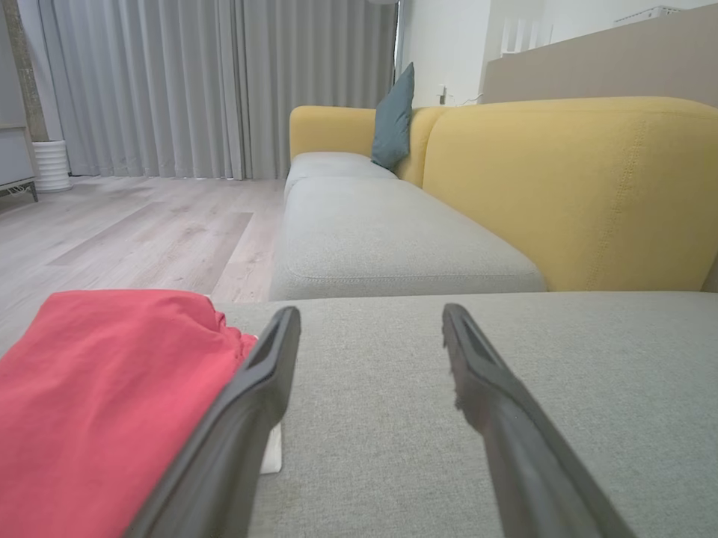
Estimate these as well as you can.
[request] is the surface at column 132, row 187 further away than 5m from cam
[reply] no
[request] Checking: how far is the surface at column 211, row 181 from my camera right now?
[reply] 3.42m
[request] Need depth of the surface at column 239, row 299 from the camera.
[reply] 1.29m
[request] how far away is the surface at column 633, row 243 from the camera in this shot
[reply] 0.66m
[request] Is the separation between the surface at column 31, row 496 and the camera under 0.08m?
[reply] no
[request] Depth to the surface at column 152, row 206, please.
[reply] 2.47m
[request] What distance separates the surface at column 239, row 224 from the camera?
[reply] 2.16m
